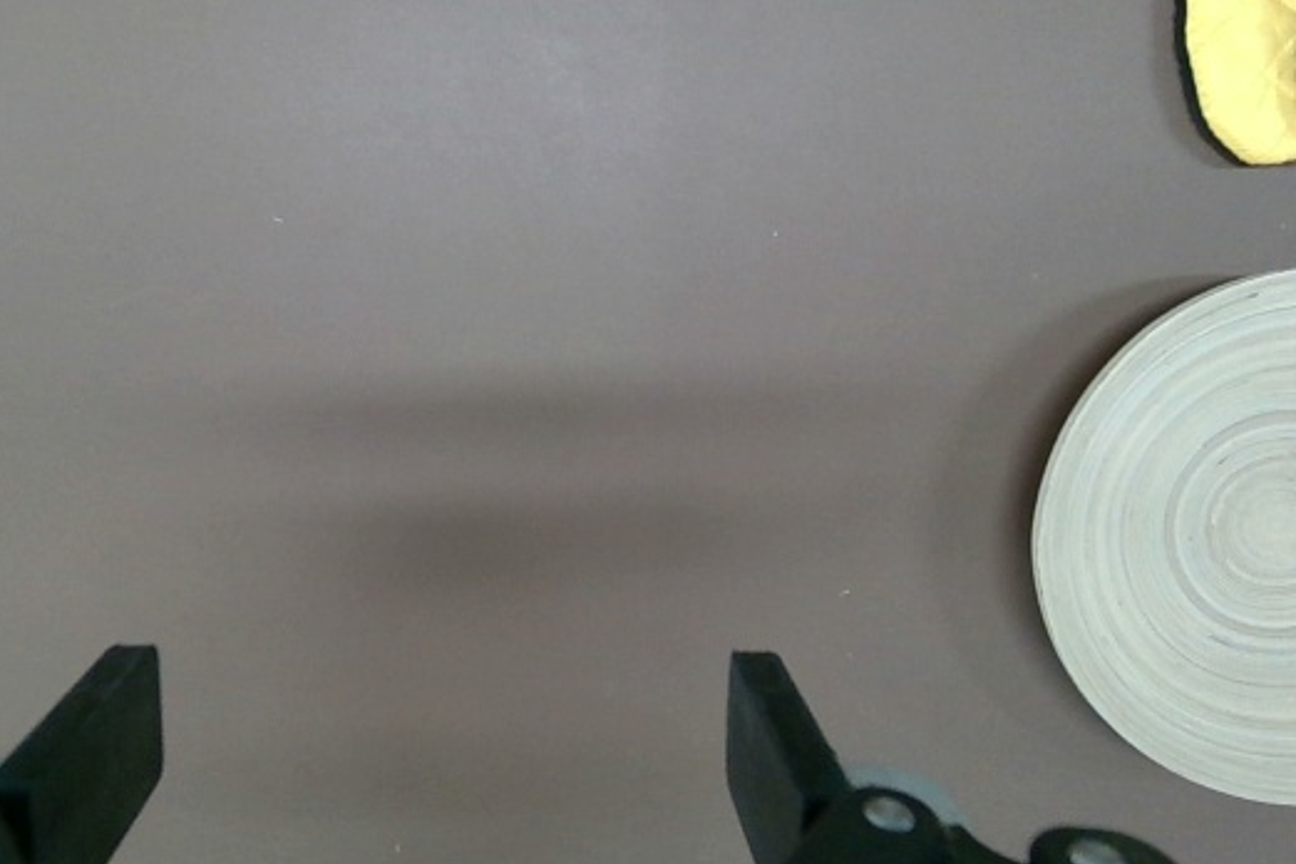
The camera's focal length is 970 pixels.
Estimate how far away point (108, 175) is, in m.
0.55
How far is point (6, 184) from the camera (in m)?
0.55
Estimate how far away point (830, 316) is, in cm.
54.0
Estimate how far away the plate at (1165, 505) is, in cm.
55.3
